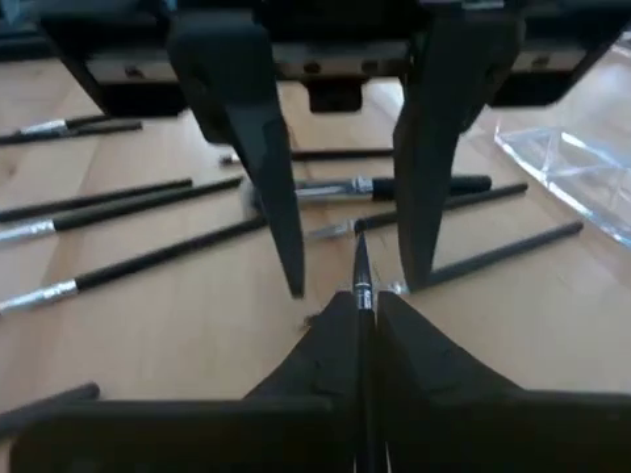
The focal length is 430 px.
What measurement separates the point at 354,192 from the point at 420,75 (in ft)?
0.366

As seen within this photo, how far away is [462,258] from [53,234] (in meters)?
0.205

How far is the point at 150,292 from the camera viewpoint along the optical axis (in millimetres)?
186

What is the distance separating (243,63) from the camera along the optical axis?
0.389 ft

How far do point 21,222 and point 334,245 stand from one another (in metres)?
0.169

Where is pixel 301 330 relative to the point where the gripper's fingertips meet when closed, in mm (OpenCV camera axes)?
(-18, 18, 58)

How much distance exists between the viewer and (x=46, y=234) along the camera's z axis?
0.221 m

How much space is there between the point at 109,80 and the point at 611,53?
50.6 cm

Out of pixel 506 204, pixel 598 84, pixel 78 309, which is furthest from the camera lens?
pixel 598 84

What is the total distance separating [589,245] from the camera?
7.95 inches

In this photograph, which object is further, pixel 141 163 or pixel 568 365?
pixel 141 163

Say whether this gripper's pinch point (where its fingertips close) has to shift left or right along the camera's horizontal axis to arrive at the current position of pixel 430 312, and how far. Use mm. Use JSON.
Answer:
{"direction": "right", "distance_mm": 35}

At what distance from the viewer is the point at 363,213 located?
0.228m

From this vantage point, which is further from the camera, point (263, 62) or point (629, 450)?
point (263, 62)

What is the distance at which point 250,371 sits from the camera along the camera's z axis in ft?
0.503

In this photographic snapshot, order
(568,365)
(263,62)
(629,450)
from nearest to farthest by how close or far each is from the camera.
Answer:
(629,450) → (263,62) → (568,365)

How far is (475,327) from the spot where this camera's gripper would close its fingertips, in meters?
0.078

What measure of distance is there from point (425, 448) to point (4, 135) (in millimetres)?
364

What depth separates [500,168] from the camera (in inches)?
10.28

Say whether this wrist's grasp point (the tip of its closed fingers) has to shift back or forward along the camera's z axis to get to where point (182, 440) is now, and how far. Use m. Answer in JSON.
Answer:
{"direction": "back", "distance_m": 0.074}

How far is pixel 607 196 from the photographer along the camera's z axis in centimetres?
23.4

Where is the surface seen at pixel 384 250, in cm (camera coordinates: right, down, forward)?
(3.3, 0.7, 20.4)

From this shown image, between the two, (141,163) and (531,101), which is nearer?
(531,101)

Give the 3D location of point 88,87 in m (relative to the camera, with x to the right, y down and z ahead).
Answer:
(-0.078, -0.051, 0.147)

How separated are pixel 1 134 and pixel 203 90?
0.926 ft

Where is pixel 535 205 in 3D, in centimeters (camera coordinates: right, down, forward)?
(12.0, -1.7, 23.0)

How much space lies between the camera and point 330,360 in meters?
0.069
